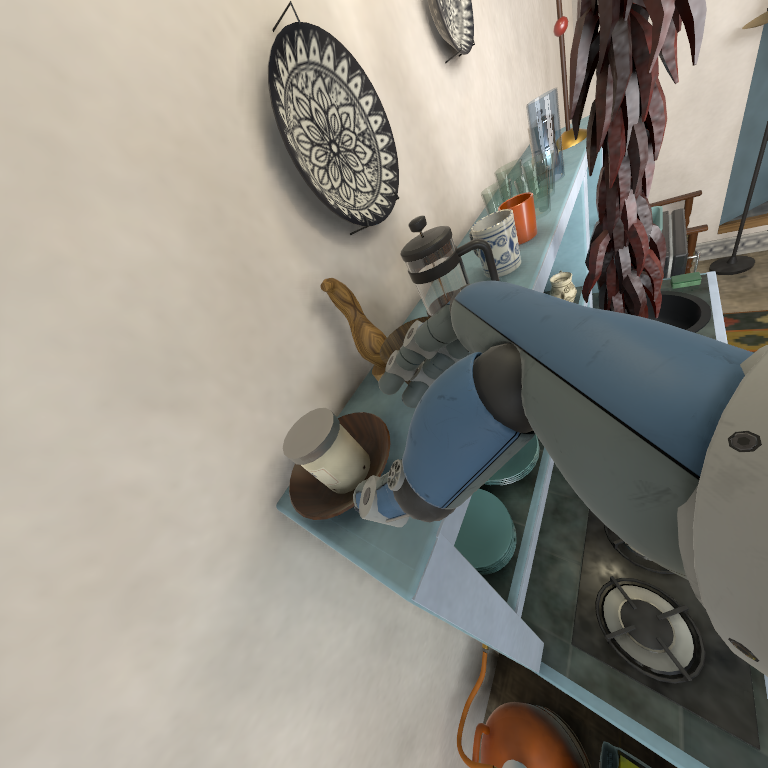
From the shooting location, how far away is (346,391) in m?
0.546

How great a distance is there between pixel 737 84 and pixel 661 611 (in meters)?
3.024

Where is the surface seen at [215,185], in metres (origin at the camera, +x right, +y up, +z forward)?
(-0.218, 0.257, 0.362)

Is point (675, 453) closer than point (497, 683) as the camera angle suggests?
Yes

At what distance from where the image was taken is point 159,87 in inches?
12.45

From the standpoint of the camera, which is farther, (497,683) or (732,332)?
(732,332)

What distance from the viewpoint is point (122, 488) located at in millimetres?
310

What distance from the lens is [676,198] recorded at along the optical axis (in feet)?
6.866

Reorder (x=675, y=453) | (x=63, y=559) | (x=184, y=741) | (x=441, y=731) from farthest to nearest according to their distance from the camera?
1. (x=441, y=731)
2. (x=184, y=741)
3. (x=63, y=559)
4. (x=675, y=453)

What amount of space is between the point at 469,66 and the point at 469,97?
0.084m

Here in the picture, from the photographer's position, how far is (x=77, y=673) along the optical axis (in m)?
0.291

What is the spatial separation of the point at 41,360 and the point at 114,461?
11.8 centimetres

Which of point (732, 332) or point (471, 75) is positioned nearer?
point (471, 75)

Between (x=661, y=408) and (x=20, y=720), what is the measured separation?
1.806ft

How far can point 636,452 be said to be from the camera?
0.211ft

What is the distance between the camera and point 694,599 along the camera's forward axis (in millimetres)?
694

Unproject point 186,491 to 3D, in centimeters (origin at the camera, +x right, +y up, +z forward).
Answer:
(-25.1, -13.6, 35.6)

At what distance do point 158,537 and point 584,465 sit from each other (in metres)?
0.447

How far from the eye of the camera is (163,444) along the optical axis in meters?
0.336

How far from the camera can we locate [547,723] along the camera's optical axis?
88.5 cm

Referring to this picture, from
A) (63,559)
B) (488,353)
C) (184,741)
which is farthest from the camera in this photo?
(184,741)

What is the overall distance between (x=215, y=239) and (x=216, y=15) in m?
0.277

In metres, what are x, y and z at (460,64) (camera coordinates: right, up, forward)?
(0.220, 0.917, 0.804)
